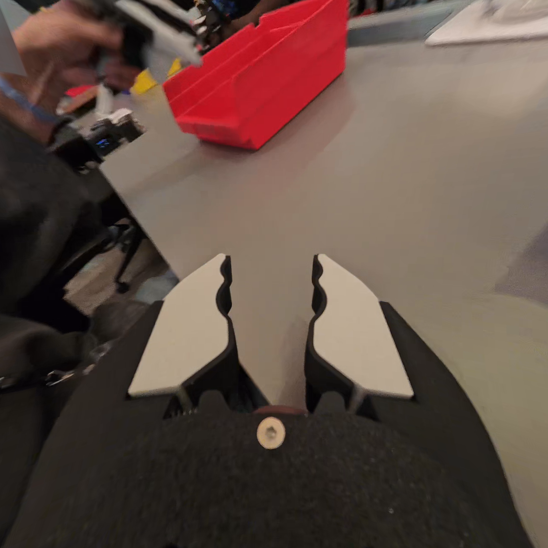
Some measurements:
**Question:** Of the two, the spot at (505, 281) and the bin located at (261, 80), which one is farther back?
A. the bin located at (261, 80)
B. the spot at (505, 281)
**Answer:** A. the bin located at (261, 80)

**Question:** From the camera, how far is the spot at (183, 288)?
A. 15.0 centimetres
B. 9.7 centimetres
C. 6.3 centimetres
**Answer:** B. 9.7 centimetres

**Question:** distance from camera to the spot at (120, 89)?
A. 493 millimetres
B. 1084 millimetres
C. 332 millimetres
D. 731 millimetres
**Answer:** C. 332 millimetres

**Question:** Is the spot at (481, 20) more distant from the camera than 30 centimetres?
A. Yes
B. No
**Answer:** A. Yes

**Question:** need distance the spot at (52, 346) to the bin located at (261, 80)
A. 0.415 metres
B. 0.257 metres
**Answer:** A. 0.415 metres

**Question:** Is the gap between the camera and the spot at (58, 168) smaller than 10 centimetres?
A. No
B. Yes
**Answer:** A. No

